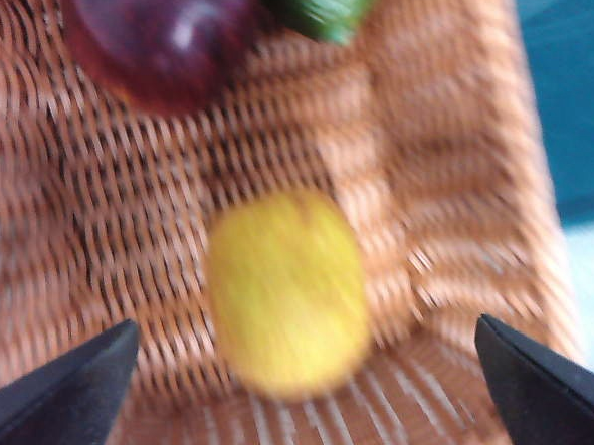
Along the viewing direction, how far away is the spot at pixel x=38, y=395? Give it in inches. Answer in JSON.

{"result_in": 3.4}

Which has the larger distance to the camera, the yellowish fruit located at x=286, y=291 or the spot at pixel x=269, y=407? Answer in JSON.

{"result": "spot at pixel x=269, y=407"}

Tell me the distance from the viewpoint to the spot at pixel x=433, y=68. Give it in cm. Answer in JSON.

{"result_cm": 16.1}

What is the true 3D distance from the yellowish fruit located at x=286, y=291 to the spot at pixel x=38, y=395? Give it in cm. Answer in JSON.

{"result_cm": 7.4}

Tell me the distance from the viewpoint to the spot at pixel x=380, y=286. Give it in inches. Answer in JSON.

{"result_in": 7.9}

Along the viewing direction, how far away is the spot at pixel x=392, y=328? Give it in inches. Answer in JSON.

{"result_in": 7.9}

